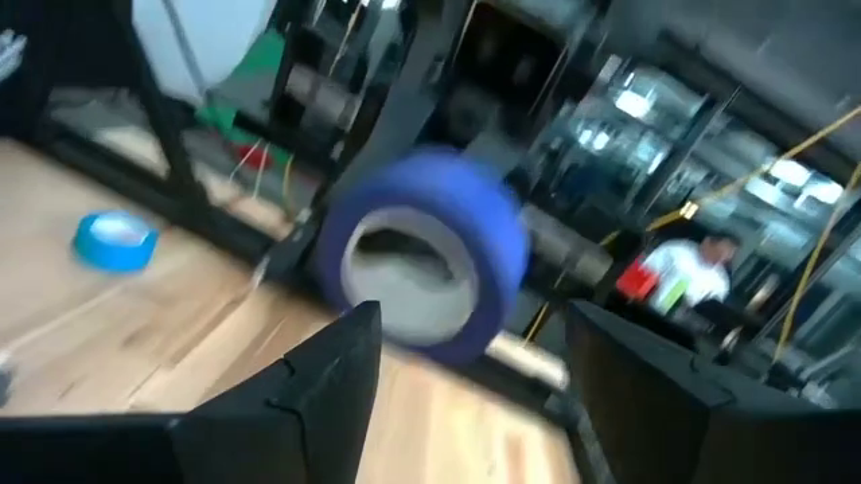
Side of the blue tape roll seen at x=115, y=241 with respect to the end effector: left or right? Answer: left
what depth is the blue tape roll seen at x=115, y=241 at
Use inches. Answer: 15.3
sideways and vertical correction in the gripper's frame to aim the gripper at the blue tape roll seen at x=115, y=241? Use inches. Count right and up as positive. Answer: [-12.0, -3.2]
